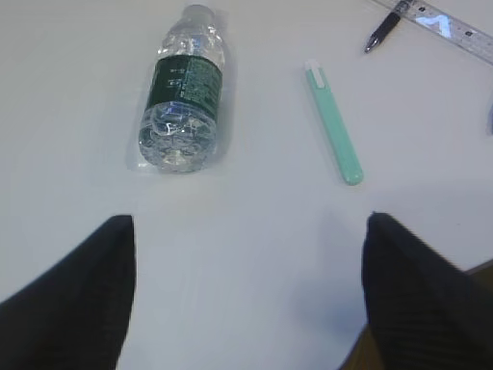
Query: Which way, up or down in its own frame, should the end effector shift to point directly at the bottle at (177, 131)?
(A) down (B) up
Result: A
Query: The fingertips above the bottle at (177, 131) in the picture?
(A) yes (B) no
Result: B
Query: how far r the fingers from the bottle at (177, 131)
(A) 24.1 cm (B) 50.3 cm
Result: A
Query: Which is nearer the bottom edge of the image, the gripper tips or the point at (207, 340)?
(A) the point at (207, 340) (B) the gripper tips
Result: A
